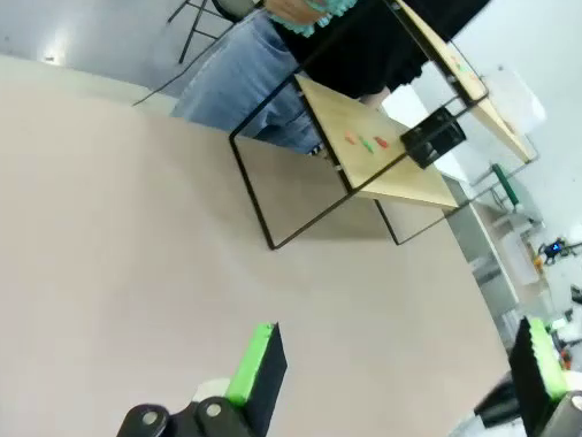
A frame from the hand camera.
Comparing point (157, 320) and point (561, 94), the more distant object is point (561, 94).
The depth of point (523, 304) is 1.86 m.
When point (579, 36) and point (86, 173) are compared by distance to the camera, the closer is point (86, 173).
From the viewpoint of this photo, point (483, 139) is 3.17 m away.
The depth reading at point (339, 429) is 0.50 m.
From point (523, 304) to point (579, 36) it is 2.17 m.
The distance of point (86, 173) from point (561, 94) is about 3.89 m.
